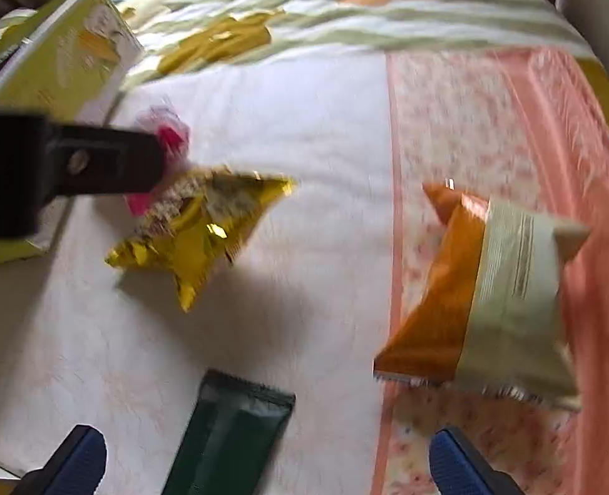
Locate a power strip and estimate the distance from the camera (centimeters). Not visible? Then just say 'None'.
None
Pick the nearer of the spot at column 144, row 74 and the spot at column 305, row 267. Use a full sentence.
Between the spot at column 305, row 267 and the spot at column 144, row 74, the nearer to the camera turns out to be the spot at column 305, row 267.
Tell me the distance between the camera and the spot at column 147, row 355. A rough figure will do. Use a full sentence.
The camera's distance to the spot at column 147, row 355 comes out to 21 cm.
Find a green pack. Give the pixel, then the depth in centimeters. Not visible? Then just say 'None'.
column 227, row 467, 17 cm
